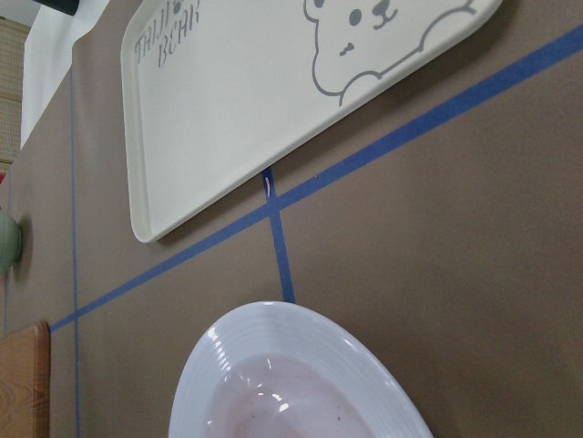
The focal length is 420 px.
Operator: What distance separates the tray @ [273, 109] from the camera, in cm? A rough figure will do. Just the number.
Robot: 30
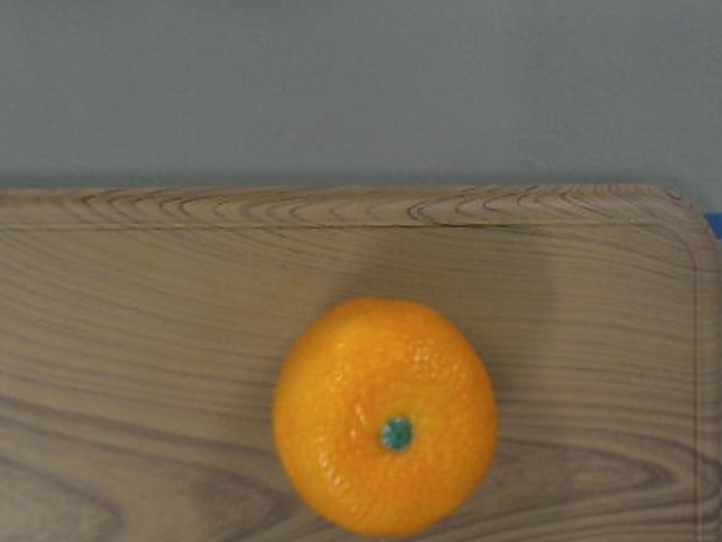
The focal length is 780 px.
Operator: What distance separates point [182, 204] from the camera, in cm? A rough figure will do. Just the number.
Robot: 27
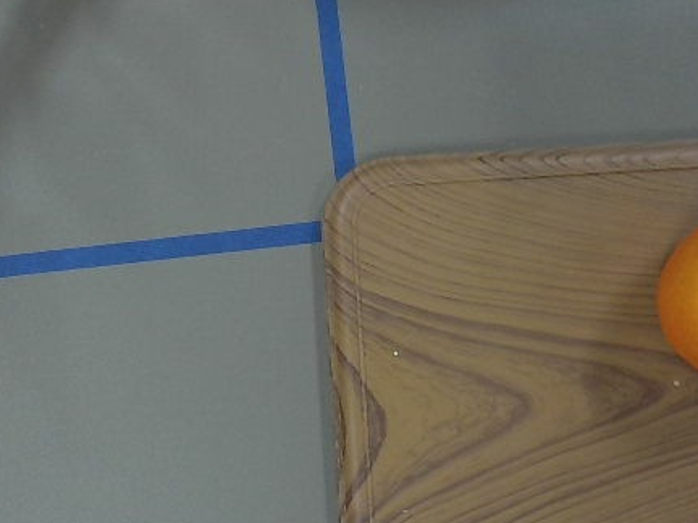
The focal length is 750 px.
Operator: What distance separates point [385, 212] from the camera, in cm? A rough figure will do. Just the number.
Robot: 34
